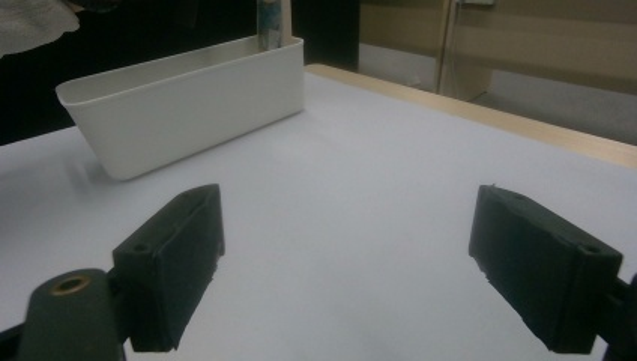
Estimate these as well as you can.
Which object, pixel x=427, y=330 or pixel x=457, y=57, has more distance to the camera? Tell me briefly. Answer: Probably pixel x=457, y=57.
What's the depth to pixel x=172, y=325? No need to be exact. Tell me briefly. Answer: 7cm from the camera.
Please determine whether pixel x=74, y=197 is closer to the camera than pixel x=529, y=124. True or false? Answer: True
Check whether the distance from the camera to pixel x=490, y=35 exceeds 300cm. True or false? Answer: False
is pixel x=95, y=149 closer than 10cm to the camera
True or false? Answer: False
Q: distance between pixel x=490, y=35 and pixel x=74, y=197? No need to be exact. Tell me briefly. Answer: They're about 170cm apart.
